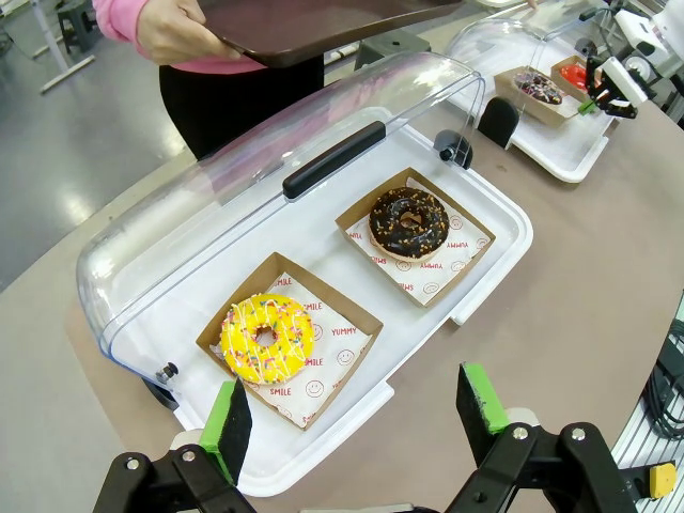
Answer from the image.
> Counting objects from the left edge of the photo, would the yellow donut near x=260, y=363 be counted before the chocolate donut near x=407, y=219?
Yes
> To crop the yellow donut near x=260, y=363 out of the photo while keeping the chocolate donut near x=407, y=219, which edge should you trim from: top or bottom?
Bottom
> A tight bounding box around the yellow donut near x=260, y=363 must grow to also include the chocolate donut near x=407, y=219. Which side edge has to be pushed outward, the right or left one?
Right
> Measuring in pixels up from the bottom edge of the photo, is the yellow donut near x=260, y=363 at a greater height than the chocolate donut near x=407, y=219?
No
